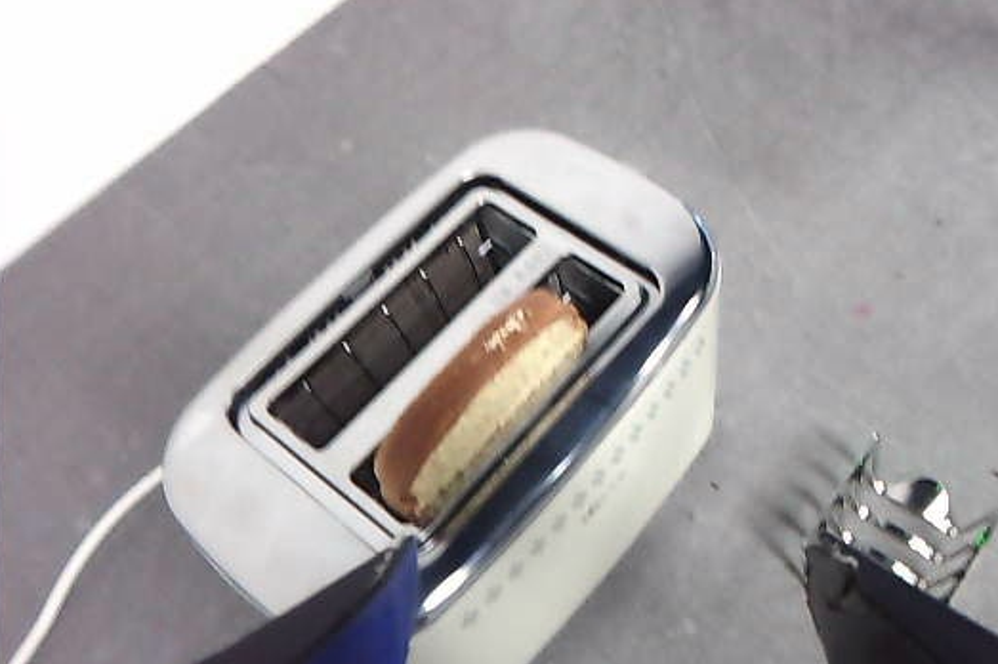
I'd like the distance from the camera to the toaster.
Estimated at 40.5 cm.

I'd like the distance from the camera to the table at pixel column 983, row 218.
Estimated at 60.0 cm.

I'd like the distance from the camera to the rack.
Estimated at 50.3 cm.

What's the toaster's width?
Something like 23.2 cm.

